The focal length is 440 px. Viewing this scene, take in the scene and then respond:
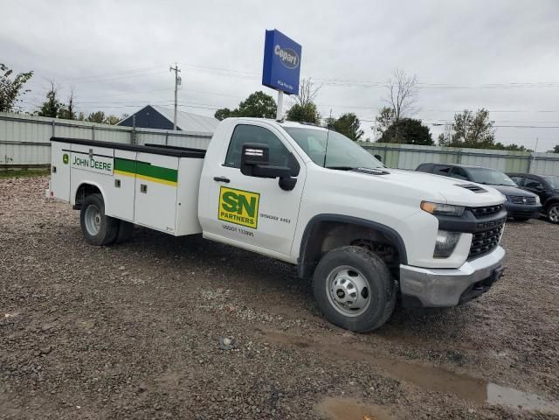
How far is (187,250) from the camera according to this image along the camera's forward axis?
6.91 m

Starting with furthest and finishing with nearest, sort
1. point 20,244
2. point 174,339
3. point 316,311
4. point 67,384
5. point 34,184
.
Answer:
1. point 34,184
2. point 20,244
3. point 316,311
4. point 174,339
5. point 67,384

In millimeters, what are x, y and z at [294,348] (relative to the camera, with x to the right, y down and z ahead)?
(135, 1220, 3904)

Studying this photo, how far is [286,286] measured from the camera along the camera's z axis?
555cm

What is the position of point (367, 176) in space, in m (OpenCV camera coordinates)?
(0.83, -0.32, 4.20)

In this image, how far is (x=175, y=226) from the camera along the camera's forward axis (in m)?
5.44

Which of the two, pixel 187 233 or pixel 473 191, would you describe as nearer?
pixel 473 191

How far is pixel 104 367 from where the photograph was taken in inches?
133

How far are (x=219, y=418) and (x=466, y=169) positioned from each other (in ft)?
40.3

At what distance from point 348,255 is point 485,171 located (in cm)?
1117

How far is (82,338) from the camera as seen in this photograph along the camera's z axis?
3820 mm

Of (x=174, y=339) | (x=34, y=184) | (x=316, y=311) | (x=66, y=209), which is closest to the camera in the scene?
(x=174, y=339)

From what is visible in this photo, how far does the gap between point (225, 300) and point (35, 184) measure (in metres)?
11.8

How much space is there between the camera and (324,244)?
468 cm

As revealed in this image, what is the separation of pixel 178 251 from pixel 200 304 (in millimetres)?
2215

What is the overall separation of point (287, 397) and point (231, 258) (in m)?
3.64

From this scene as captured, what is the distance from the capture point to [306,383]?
3.34 m

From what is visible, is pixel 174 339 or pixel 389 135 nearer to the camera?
pixel 174 339

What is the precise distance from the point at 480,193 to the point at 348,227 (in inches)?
50.6

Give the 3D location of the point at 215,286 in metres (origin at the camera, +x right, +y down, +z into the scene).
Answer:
(-0.78, 0.93, 5.37)

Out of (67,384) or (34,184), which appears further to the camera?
(34,184)

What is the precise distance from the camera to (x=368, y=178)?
414 centimetres

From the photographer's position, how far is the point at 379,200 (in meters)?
4.00
